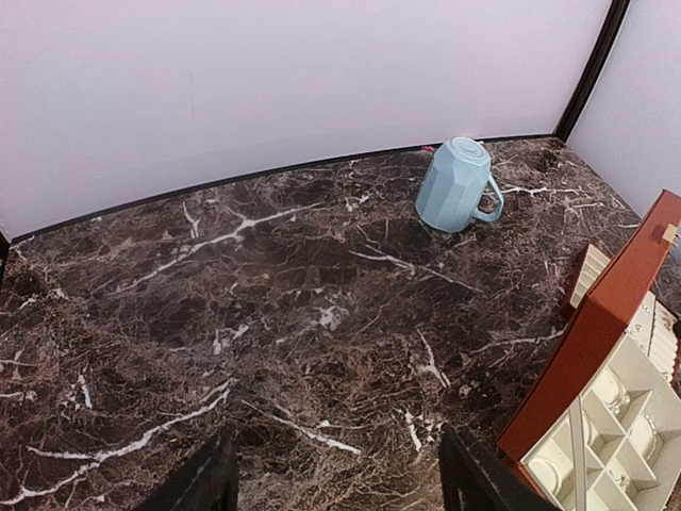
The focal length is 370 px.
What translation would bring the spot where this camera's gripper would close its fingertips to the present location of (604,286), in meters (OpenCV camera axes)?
(0.143, -0.038, 0.064)

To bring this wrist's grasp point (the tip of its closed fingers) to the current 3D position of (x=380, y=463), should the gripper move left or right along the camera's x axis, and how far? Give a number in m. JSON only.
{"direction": "right", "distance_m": 0.040}

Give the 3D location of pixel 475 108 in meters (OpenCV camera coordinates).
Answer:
(0.270, -0.281, 0.613)

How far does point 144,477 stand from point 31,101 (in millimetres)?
425

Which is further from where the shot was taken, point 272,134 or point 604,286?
point 272,134

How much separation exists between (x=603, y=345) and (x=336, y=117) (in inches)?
18.48

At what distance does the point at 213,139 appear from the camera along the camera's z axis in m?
0.465

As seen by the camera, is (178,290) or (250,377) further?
(178,290)

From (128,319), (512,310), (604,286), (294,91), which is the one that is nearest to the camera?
(604,286)

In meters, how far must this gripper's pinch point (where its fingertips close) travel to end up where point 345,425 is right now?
0.234

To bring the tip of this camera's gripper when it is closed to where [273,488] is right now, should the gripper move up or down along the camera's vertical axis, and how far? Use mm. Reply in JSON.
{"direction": "down", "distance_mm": 139}

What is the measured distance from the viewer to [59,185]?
397mm

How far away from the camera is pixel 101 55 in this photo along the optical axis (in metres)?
0.312

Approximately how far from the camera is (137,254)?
0.399 metres

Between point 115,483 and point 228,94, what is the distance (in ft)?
1.478

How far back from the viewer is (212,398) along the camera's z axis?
30.7cm

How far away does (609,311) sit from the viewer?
0.468 feet

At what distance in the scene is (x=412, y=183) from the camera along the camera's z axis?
0.533m

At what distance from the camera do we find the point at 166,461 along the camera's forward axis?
0.863ft

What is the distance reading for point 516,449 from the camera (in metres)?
0.236

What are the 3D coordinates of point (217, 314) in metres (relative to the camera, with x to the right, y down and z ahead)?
(-0.118, 0.059, 0.364)

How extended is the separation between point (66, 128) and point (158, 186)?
161 mm

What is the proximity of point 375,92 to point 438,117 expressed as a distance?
152mm

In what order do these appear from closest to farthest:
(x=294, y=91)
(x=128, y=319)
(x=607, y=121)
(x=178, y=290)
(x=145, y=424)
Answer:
(x=145, y=424)
(x=128, y=319)
(x=178, y=290)
(x=294, y=91)
(x=607, y=121)

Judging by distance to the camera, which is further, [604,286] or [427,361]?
[427,361]

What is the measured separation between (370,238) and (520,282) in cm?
20.7

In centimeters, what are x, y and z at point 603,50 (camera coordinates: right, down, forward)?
(61.7, -46.8, 57.3)
